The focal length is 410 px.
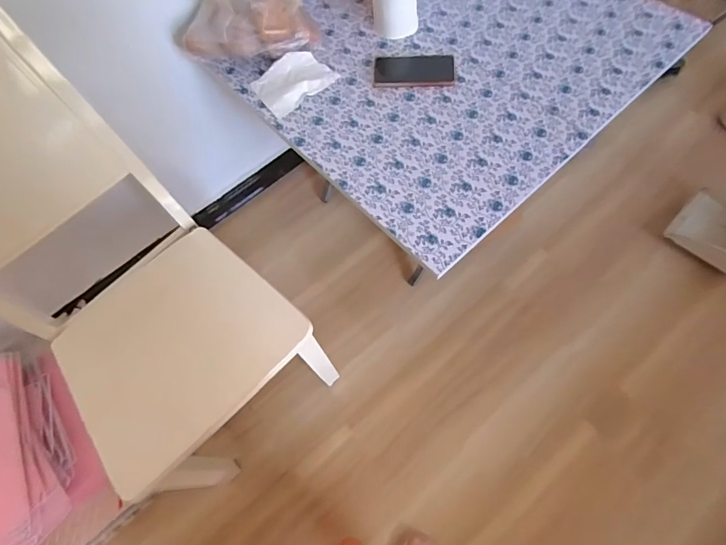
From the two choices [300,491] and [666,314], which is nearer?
[300,491]

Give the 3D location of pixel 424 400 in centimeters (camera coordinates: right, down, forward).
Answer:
(17.3, 36.1, 115.2)

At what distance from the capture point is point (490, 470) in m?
1.10

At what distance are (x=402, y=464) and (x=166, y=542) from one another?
0.64 m

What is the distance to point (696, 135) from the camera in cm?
156.4

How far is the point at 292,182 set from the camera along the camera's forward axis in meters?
1.46

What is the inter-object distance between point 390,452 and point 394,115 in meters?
0.86

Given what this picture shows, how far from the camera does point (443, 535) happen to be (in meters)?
1.02

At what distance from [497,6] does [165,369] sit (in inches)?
42.28

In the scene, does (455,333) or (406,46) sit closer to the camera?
(406,46)

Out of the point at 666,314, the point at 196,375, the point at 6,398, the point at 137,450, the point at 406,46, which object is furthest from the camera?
the point at 666,314

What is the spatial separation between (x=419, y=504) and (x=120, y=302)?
86.8 centimetres

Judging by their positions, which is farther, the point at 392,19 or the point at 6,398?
the point at 6,398

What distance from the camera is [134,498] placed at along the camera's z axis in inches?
27.51

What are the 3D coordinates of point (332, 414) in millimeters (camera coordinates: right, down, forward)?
(-87, 402, 1153)

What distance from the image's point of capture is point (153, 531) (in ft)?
3.50

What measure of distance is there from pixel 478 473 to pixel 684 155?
1363 mm

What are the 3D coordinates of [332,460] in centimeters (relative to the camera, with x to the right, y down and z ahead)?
(-8.2, 51.5, 111.8)

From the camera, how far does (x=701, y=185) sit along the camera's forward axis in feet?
4.60

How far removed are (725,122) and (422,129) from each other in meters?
1.51

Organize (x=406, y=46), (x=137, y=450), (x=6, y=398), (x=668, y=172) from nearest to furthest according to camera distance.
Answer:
1. (x=137, y=450)
2. (x=406, y=46)
3. (x=6, y=398)
4. (x=668, y=172)

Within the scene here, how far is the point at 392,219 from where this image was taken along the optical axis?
0.72 meters

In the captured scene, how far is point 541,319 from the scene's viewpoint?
1.26m
